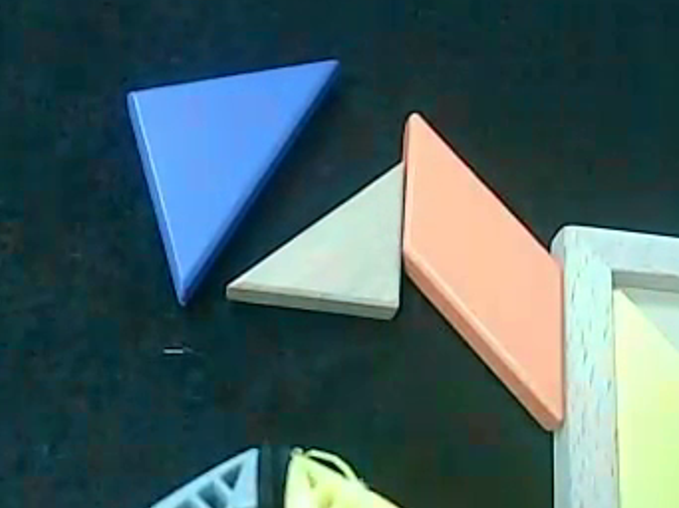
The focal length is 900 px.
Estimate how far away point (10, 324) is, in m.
0.179
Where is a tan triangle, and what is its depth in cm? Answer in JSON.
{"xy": [330, 268], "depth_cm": 18.6}
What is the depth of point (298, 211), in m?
0.195
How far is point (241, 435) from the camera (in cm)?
17.7
